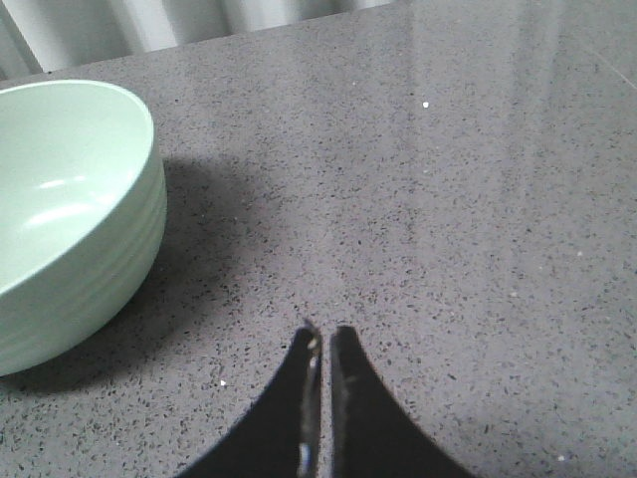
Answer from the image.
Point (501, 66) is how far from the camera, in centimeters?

43.4 cm from the camera.

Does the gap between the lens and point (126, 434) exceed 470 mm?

No

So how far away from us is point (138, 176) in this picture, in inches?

Maybe 9.1 in.

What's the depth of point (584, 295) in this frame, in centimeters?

About 26.2 cm from the camera.

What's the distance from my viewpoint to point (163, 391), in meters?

Looks like 0.256 m.

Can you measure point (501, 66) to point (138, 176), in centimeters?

About 33.9 cm apart.

